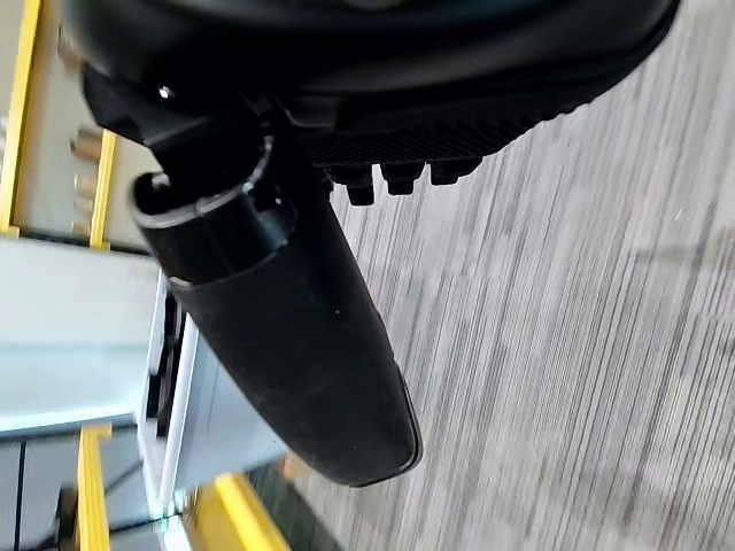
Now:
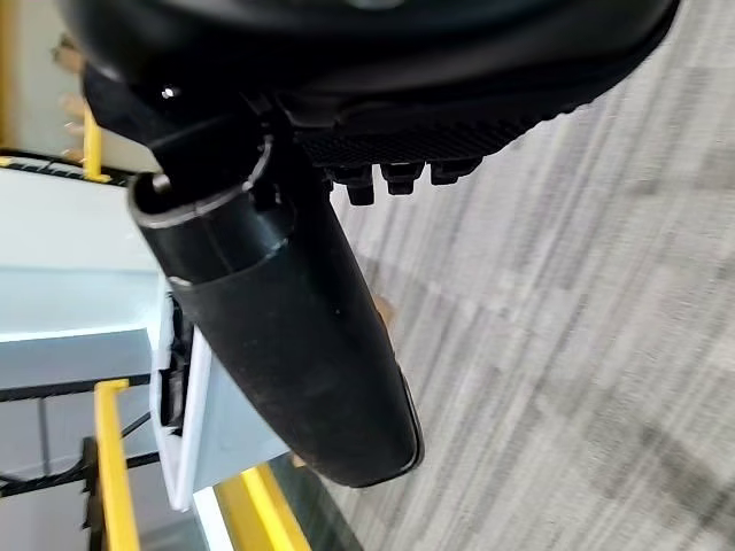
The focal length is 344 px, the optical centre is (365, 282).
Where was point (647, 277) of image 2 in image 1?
[564, 205]
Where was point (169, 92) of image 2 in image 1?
on the gripper
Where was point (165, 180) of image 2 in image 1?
on the gripper
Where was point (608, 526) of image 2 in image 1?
[586, 435]
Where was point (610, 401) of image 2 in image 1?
[560, 315]
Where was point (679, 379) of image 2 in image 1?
[607, 275]
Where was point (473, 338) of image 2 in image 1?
[443, 304]
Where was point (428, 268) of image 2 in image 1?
[399, 258]
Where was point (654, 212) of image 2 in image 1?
[557, 158]
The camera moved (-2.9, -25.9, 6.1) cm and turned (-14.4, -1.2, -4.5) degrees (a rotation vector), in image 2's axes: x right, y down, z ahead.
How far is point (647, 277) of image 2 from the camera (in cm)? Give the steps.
In image 1: (564, 205)
Lens distortion: small
Corrected for the turn = (564, 205) rotated by (14.4, 1.2, 4.5) degrees = (602, 124)
Disparity in y = 124 - 277 = -153 px
Pixels from centre = 124 - 282 = -158 px
Depth = (focal length * move down - pixels from centre * move ahead) / disparity = (344 * (-25.9) - (-158) * 6.1) / (-153) = (-8909.6 - (-963.8)) / (-153) = -7945.8 / (-153) = 51.9 cm
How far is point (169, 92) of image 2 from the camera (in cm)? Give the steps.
In image 1: it moves with the camera, so can't triangulate
Depth by eye: about 5.0 cm
